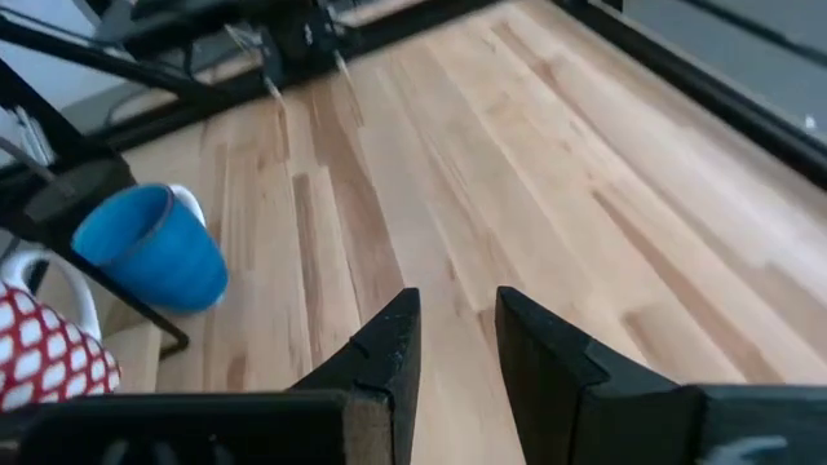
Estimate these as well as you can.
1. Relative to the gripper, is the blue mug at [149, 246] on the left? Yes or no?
yes
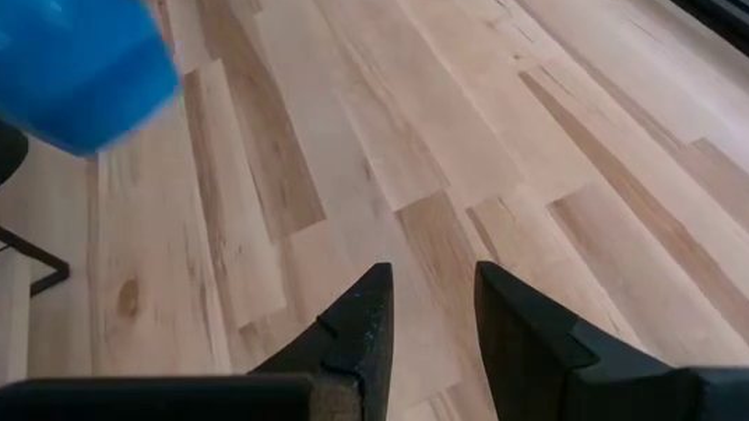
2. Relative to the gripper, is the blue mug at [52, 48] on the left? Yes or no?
yes
